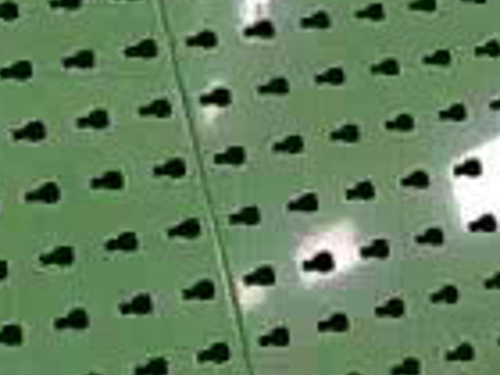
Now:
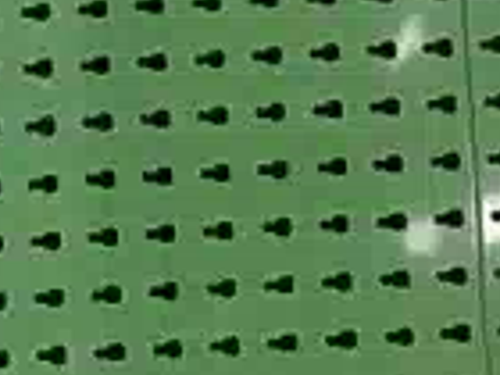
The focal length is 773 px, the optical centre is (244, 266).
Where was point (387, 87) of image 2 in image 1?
[164, 147]
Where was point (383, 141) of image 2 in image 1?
[170, 204]
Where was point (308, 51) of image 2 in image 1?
[72, 120]
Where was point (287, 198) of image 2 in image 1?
[74, 283]
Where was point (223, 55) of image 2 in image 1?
out of view
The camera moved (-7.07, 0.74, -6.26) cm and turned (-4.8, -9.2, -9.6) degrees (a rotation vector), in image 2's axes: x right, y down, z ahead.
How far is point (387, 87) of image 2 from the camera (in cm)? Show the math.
Match in image 1: (164, 147)
Lens distortion: small
Corrected for the turn = (164, 147) rotated by (4.8, 9.2, 9.6) degrees = (314, 79)
Shift in x = 314 - 387 = -73 px
Pixels from centre = 314 - 244 = 70 px
Depth = (focal length × move right - pixels from centre × move ahead) / shift = (773 × (-7.07) - 70 × (-6.26)) / (-73) = (-5465.11 - (-438.2)) / (-73) = -5026.91 / (-73) = 68.9 cm
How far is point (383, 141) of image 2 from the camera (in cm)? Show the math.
Match in image 1: (170, 204)
Lens distortion: small
Corrected for the turn = (170, 204) rotated by (4.8, 9.2, 9.6) degrees = (311, 137)
Shift in x = 311 - 383 = -72 px
Pixels from centre = 311 - 244 = 67 px
Depth = (focal length × move right - pixels from centre × move ahead) / shift = (773 × (-7.07) - 67 × (-6.26)) / (-72) = (-5465.11 - (-419.42)) / (-72) = -5045.69 / (-72) = 70.1 cm
